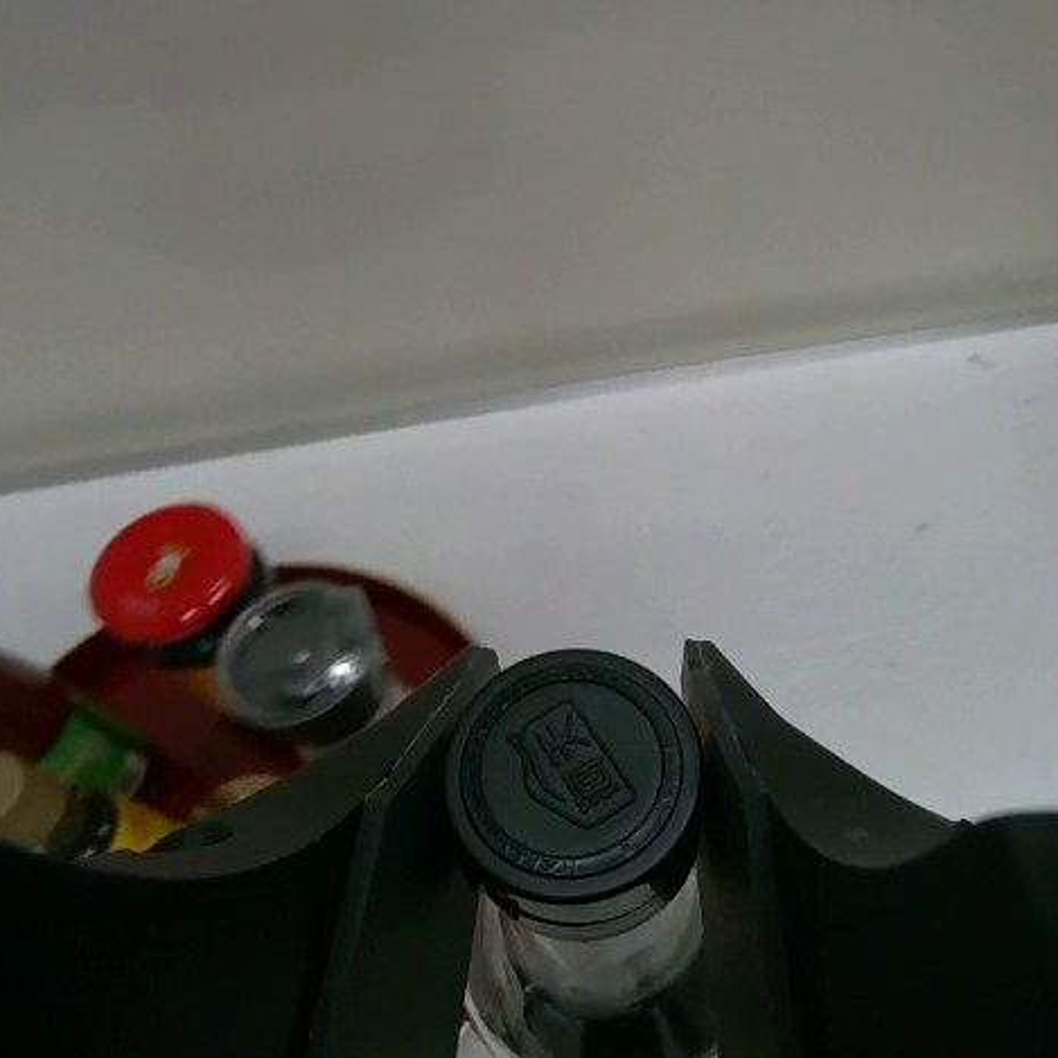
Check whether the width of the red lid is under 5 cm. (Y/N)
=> N
